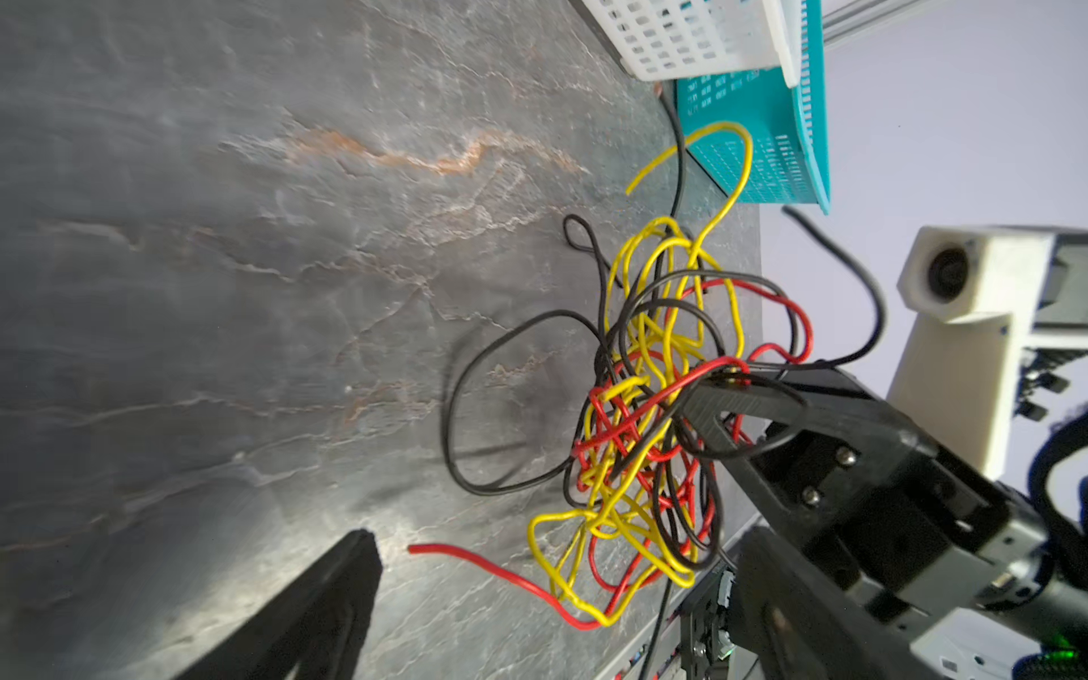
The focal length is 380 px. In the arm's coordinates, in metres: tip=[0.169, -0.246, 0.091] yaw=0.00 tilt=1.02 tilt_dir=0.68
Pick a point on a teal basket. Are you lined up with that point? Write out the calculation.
Teal basket: pixel (749, 97)
Going straight down, the gripper lands at: (382, 496)
Offset right in the picture ≈ 0.252 m
Offset up in the picture ≈ 0.251 m
Picture right, in the arm's axes = (cos(yaw), sin(yaw)) = (cos(0.00), sin(0.00)) = (1.000, 0.000)
Picture up, in the arm's axes = (-sin(yaw), cos(yaw)) = (0.000, 1.000)
Move = offset right · picture right + offset up · picture up = 0.252 · (1.000, 0.000) + 0.251 · (0.000, 1.000) = (0.252, 0.251) m
New position = tip + move = (0.169, -0.246) + (0.252, 0.251) = (0.421, 0.005) m
Length of the move = √(0.252² + 0.251²) = 0.356 m
Lined up (within 0.02 m)? 0.356 ≥ 0.02, so no
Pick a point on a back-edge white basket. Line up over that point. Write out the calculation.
Back-edge white basket: pixel (674, 38)
Going straight down, the gripper lands at: (382, 496)
Offset right in the picture ≈ 0.150 m
Offset up in the picture ≈ 0.241 m
Picture right, in the arm's axes = (cos(yaw), sin(yaw)) = (cos(0.00), sin(0.00)) = (1.000, 0.000)
Picture up, in the arm's axes = (-sin(yaw), cos(yaw)) = (0.000, 1.000)
Move = offset right · picture right + offset up · picture up = 0.150 · (1.000, 0.000) + 0.241 · (0.000, 1.000) = (0.150, 0.241) m
New position = tip + move = (0.169, -0.246) + (0.150, 0.241) = (0.319, -0.005) m
Length of the move = √(0.150² + 0.241²) = 0.284 m
Lined up before moving (within 0.02 m)? 0.284 ≥ 0.02, so no
